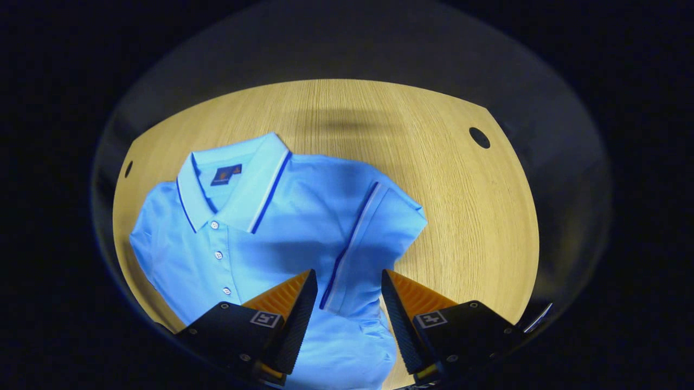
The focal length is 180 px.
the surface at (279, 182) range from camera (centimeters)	17.1
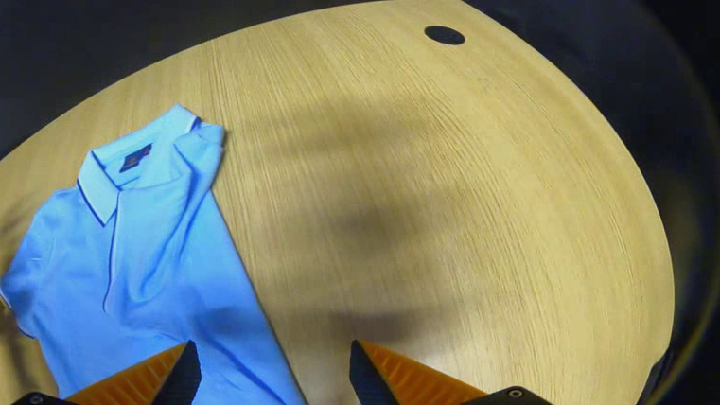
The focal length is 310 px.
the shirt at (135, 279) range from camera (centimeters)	19.2
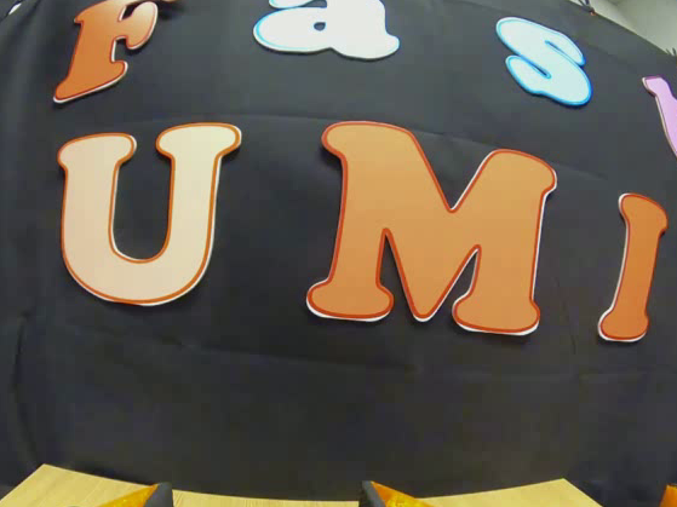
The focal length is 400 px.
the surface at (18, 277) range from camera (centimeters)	48.6
